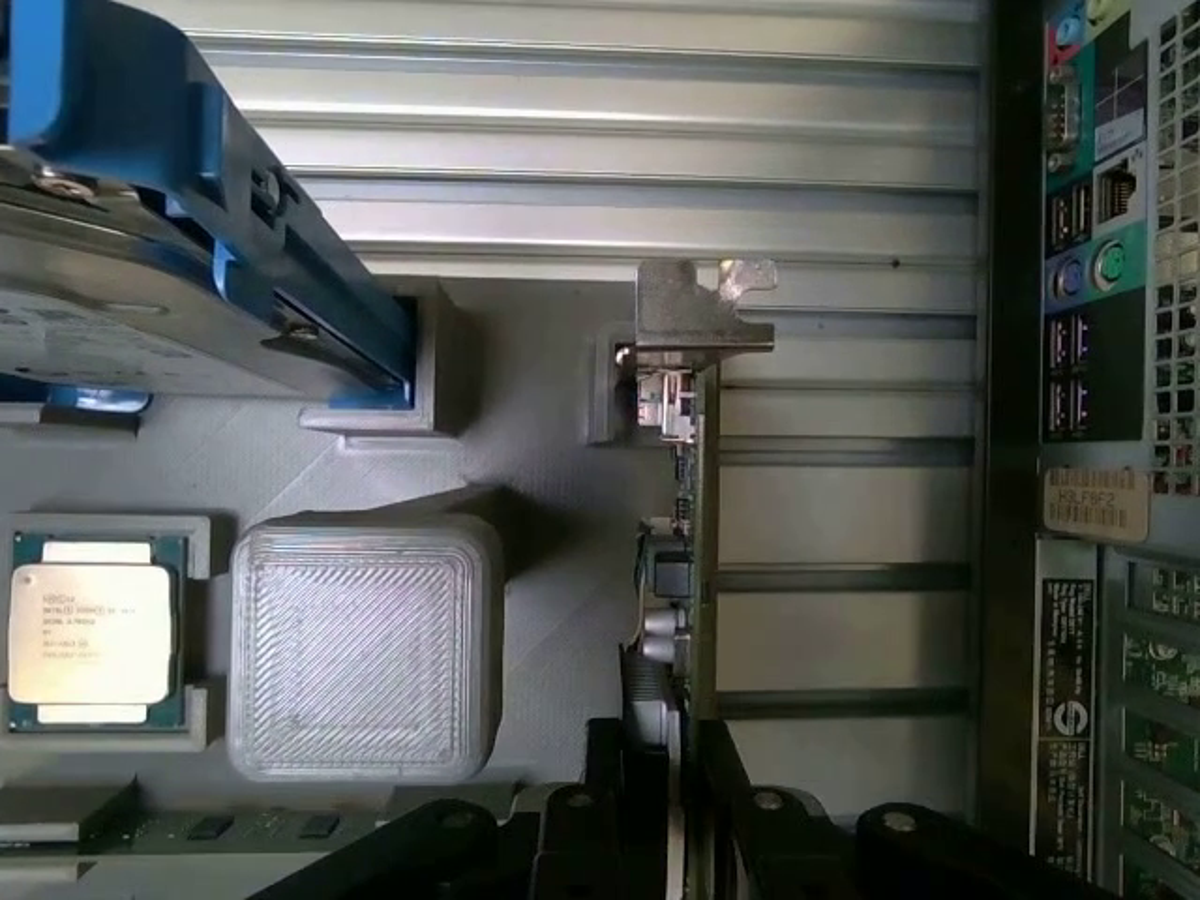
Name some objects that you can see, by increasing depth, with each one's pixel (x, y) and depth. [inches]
- gray plastic box: [368, 645]; 3.1 in
- computer processor: [96, 629]; 7.8 in

